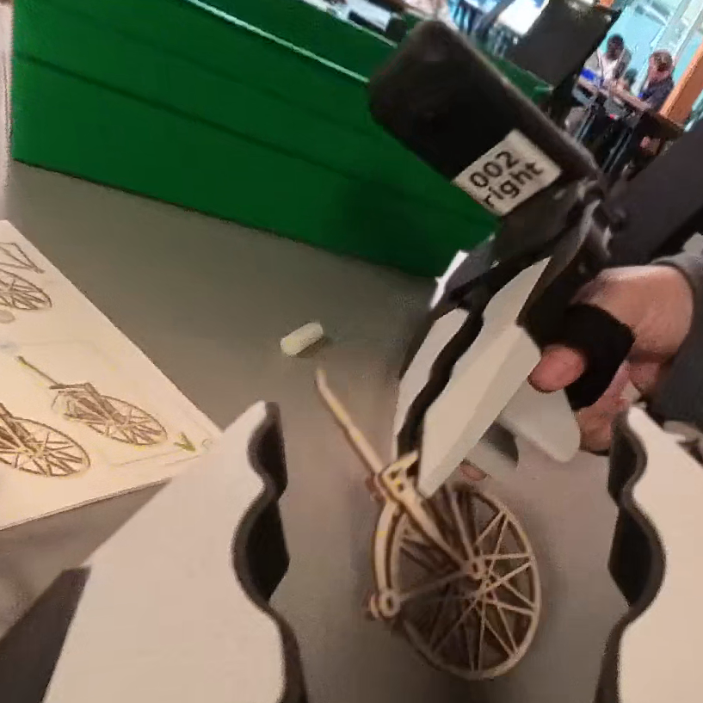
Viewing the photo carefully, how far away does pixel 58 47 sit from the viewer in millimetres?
371

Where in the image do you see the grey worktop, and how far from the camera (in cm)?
(165, 218), 41.3 cm

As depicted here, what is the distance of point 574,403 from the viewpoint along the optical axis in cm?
26.3

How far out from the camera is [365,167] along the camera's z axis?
44.2cm

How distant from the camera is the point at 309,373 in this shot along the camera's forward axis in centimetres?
33.3

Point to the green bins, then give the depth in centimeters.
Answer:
[204, 101], 39.9 centimeters

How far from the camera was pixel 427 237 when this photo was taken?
48.3cm

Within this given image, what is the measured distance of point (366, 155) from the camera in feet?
1.435

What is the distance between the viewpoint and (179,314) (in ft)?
1.088

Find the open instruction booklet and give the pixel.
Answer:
[7,342]
